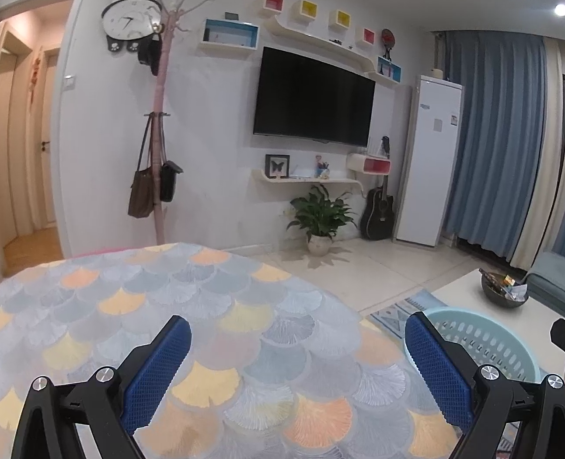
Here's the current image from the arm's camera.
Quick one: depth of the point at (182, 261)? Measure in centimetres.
It's about 34.9 cm away.
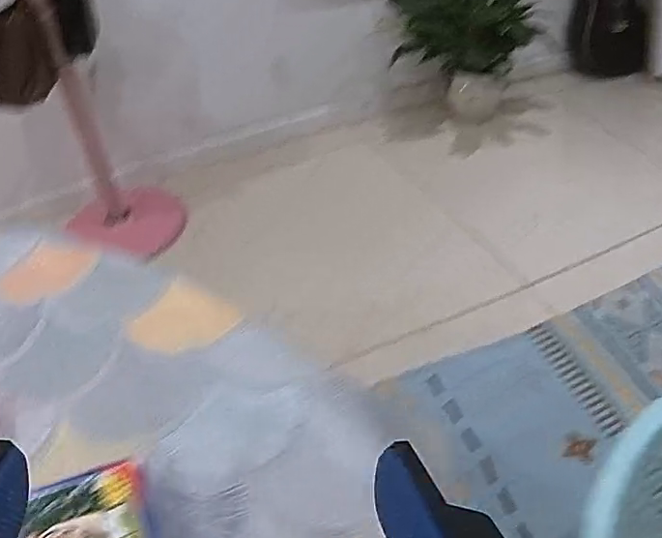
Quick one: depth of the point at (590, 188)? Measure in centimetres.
It's about 158.3 cm away.
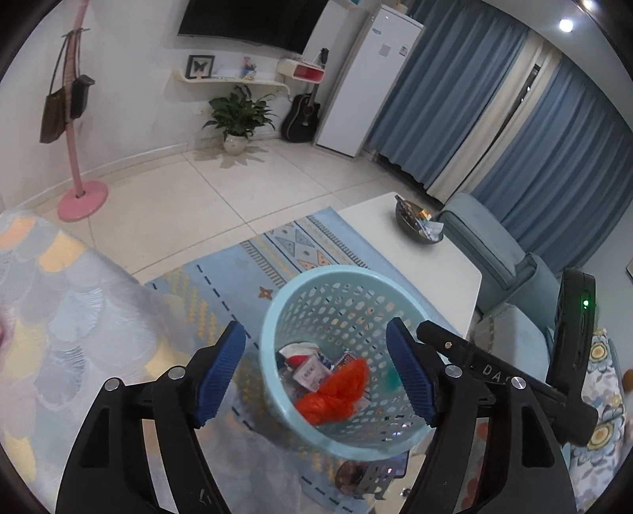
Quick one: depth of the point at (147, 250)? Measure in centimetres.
It's about 91.4 cm away.
